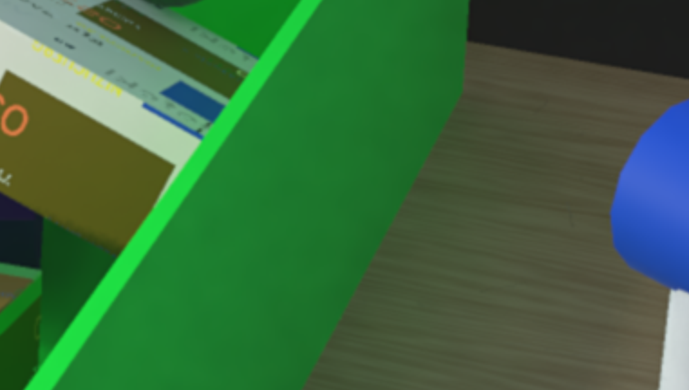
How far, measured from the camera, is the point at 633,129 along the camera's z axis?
1295mm

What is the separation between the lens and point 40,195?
1020mm

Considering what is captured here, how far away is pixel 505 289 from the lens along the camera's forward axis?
3.787 ft

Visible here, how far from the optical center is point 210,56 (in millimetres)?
1142
